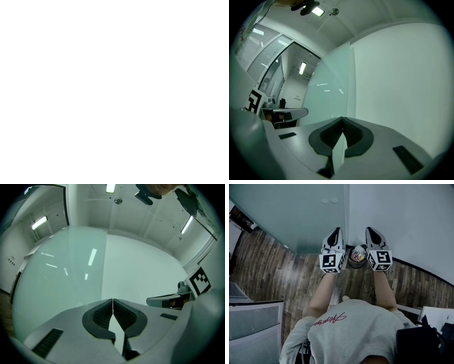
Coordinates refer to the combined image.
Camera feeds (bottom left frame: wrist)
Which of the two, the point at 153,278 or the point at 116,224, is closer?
the point at 153,278

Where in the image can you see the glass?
(60, 275)

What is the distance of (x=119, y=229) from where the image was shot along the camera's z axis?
208.8 centimetres

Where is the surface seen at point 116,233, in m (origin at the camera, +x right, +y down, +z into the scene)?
(0.165, -1.751, 2.000)

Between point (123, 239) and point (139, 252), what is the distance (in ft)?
1.843

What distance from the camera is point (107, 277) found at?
1.962 ft

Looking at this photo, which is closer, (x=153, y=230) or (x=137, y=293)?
(x=137, y=293)

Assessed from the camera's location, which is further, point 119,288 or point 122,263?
point 122,263

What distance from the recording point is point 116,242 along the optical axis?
3.469 ft

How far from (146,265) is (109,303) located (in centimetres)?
101.5

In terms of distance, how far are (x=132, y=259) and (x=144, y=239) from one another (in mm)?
2440

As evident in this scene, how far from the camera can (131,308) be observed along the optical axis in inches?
2.65

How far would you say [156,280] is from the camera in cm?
71.3

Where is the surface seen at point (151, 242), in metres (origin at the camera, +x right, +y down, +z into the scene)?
(2.178, -1.708, 2.339)

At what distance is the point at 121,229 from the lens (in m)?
2.080

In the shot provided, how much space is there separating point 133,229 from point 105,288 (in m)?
2.962

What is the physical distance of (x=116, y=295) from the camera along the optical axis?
0.508 m

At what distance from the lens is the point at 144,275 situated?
71.2 centimetres
